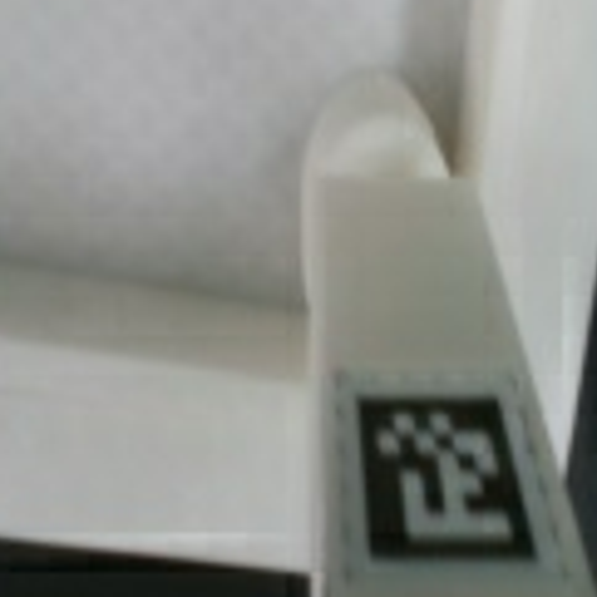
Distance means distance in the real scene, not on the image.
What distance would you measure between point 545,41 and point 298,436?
7.0cm

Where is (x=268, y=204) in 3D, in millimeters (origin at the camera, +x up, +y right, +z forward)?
(13, -7, 189)

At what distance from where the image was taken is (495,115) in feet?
0.522

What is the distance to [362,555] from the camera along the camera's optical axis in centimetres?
9.6

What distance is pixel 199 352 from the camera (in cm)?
17.4

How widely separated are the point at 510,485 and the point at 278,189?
0.312 feet

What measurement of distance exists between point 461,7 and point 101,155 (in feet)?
0.283

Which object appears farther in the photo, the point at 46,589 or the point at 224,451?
the point at 46,589

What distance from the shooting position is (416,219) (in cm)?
14.2

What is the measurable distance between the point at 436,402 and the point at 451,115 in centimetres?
8.1

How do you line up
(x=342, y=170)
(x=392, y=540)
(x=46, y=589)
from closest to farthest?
(x=392, y=540) < (x=342, y=170) < (x=46, y=589)

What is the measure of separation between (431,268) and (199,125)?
0.237 ft

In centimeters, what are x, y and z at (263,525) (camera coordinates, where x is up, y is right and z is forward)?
(-2.9, -0.8, 17.7)

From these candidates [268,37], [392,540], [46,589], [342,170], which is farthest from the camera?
[46,589]

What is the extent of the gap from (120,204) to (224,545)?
52 mm

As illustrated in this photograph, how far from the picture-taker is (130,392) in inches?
6.70

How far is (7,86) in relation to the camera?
0.182 meters

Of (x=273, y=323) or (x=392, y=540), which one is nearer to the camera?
(x=392, y=540)

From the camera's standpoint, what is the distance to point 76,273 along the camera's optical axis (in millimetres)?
191

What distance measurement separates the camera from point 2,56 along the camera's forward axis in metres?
0.181

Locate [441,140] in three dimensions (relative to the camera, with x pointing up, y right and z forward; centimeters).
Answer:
(2.1, 3.4, 18.5)

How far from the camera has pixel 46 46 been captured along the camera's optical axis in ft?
0.594

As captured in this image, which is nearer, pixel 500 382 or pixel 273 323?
pixel 500 382
